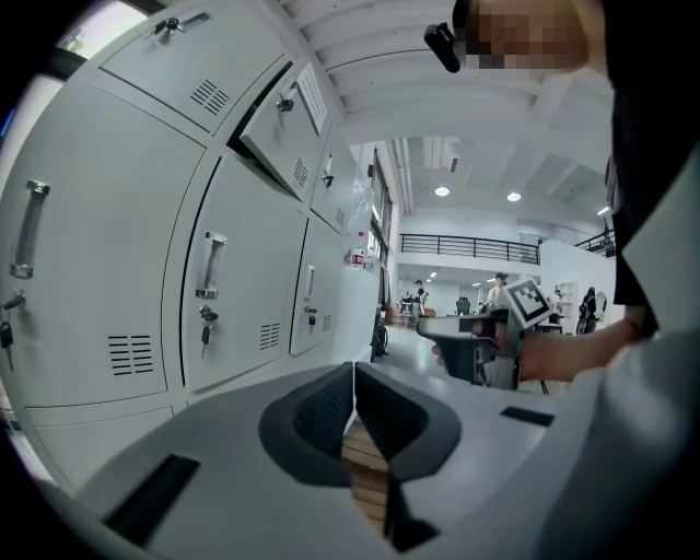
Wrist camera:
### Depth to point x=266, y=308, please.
365 mm

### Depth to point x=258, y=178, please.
292 mm

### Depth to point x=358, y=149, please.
1976 mm

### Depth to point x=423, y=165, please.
4328 mm

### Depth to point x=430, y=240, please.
5928 mm

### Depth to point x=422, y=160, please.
4142 mm

